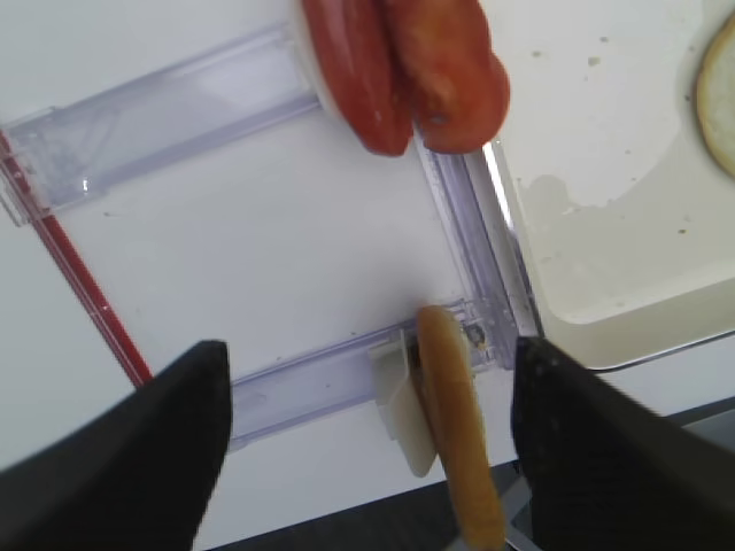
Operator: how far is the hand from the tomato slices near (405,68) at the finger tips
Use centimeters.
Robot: 11 centimeters.
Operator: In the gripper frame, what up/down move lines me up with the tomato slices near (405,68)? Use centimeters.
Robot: Up: 6 centimeters.
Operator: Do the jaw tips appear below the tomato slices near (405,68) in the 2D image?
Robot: Yes.
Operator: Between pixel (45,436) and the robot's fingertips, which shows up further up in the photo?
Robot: The robot's fingertips.
